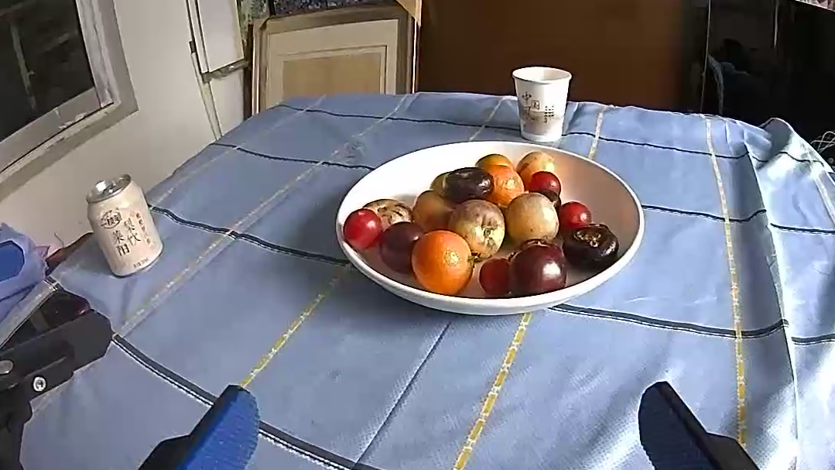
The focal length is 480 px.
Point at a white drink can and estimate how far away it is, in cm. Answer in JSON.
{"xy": [118, 214], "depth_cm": 36.9}
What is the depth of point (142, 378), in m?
0.297
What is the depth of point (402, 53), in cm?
136.4
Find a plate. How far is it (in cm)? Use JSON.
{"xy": [402, 179], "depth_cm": 46.3}
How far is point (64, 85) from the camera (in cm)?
101.1
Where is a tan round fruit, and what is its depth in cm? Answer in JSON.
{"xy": [531, 214], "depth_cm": 36.1}
